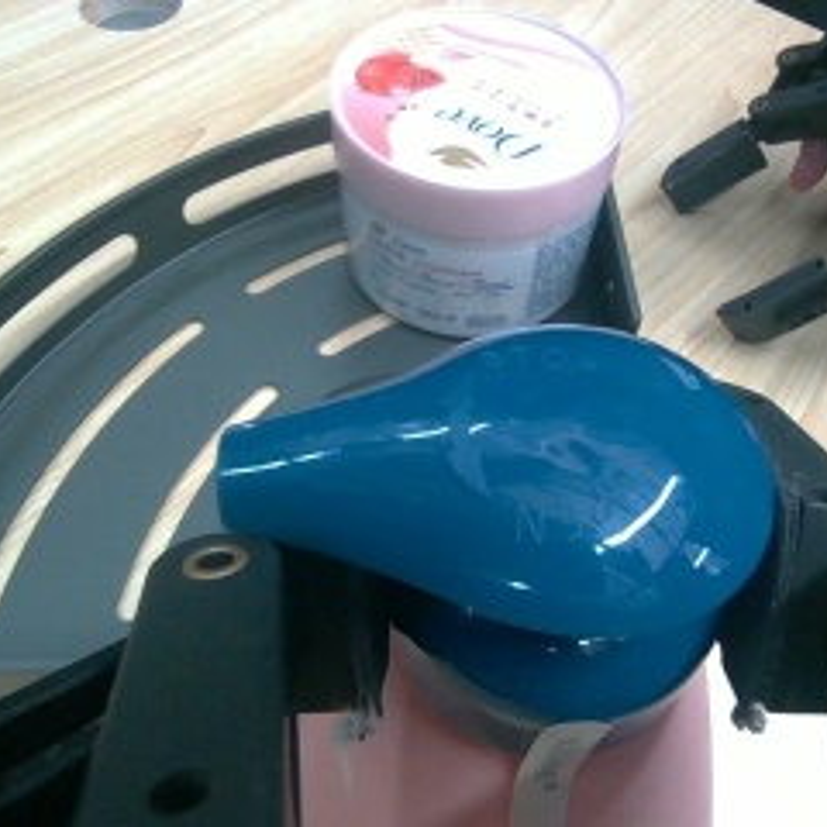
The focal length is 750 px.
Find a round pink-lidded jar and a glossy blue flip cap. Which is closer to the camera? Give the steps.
Round pink-lidded jar: pixel (480, 108), depth ≈ 23.4 cm
Glossy blue flip cap: pixel (539, 477), depth ≈ 7.1 cm
Compare the depths: 7.1 < 23.4
Answer: glossy blue flip cap
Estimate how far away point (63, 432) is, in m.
0.241
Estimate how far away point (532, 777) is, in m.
0.076
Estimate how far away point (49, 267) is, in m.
0.235
